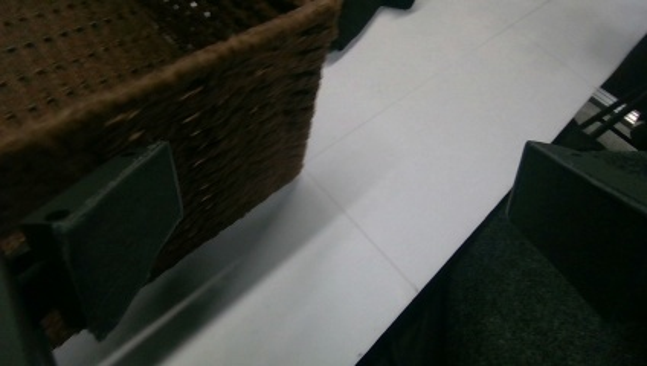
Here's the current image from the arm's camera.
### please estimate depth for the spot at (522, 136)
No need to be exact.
The camera is 11 inches from the spot at (522, 136).

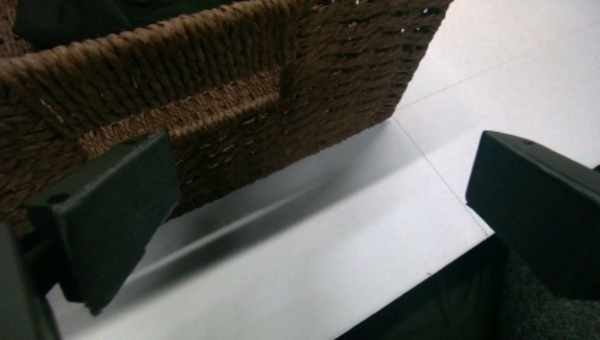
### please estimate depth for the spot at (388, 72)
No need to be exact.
The camera is 7 inches from the spot at (388, 72).

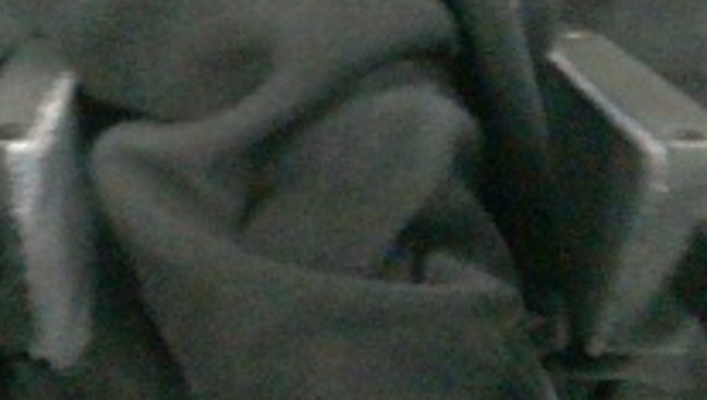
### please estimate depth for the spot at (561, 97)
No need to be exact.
The camera is 4 inches from the spot at (561, 97).

